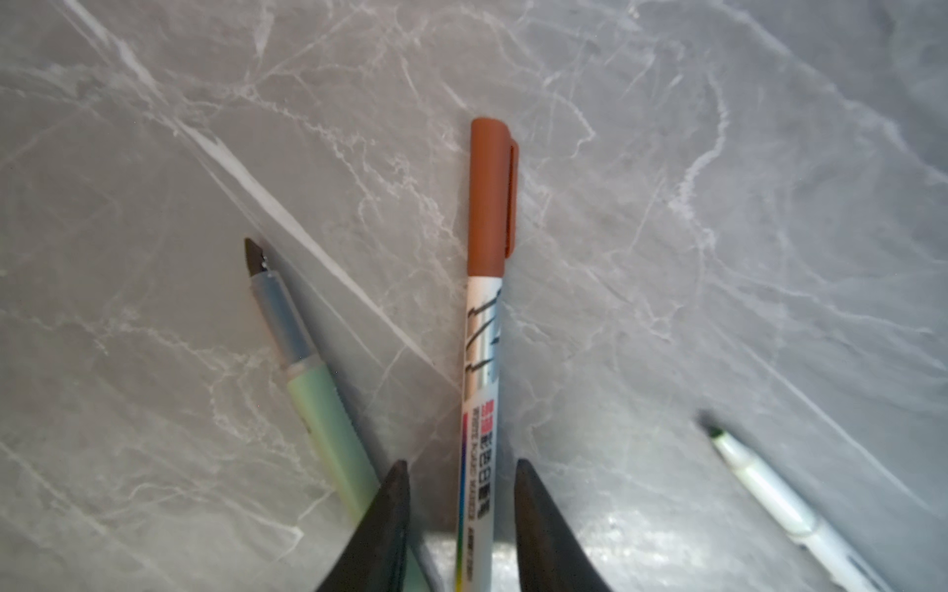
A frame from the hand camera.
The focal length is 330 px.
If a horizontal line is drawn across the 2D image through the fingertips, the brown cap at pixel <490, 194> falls above it.
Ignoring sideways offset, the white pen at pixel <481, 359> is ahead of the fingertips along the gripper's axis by 1.2 centimetres.
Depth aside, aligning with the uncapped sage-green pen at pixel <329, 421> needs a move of 3.9 centimetres to the left and 1.3 centimetres up.
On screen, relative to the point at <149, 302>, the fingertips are lower.
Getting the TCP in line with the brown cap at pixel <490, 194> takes 0.7 centimetres to the right and 6.9 centimetres up.
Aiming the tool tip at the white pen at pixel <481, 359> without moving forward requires 0.5 centimetres to the right and 3.0 centimetres up.
